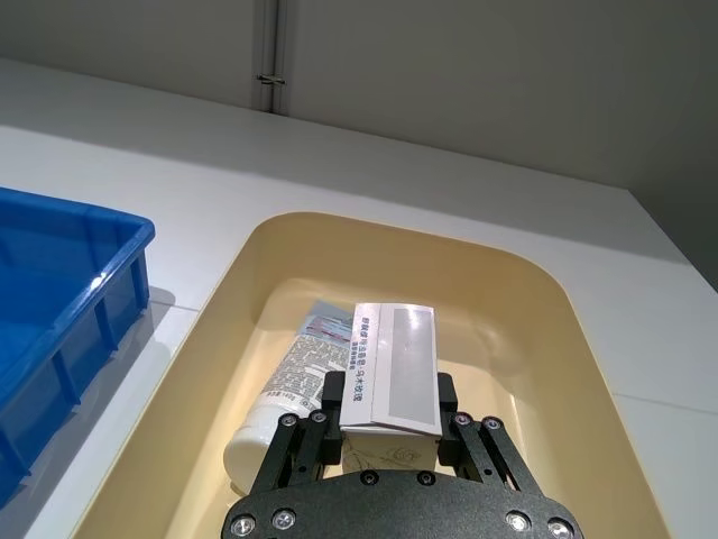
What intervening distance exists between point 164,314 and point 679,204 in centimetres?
87.2

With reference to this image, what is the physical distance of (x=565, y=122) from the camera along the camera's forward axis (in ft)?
2.32

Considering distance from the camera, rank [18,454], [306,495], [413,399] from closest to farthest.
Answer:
1. [306,495]
2. [413,399]
3. [18,454]

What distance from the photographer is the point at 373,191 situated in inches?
23.20

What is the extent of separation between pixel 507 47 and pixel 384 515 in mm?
699

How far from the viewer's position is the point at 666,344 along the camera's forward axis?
0.44 metres

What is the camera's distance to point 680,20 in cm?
59.7

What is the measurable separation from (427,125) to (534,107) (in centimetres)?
16.9

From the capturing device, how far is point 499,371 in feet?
1.21

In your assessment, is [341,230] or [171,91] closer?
[341,230]

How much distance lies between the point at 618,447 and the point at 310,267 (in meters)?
0.27

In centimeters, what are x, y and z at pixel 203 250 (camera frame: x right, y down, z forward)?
(-15.9, -2.2, 44.5)

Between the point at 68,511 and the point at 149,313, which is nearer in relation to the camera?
the point at 68,511

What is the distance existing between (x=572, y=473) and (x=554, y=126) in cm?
59.9

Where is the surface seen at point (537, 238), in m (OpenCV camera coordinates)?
(0.226, -0.044, 0.562)

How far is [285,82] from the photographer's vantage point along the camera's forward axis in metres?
0.71

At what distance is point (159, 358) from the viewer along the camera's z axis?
0.32m

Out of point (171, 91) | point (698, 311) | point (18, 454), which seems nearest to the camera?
point (18, 454)

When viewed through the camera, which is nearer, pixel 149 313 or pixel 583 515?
pixel 583 515

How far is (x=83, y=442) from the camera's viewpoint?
0.27 metres

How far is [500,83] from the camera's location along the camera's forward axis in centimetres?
67.6

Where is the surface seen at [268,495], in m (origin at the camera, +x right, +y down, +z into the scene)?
(-0.021, 0.052, 0.102)

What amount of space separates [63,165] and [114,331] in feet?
1.09
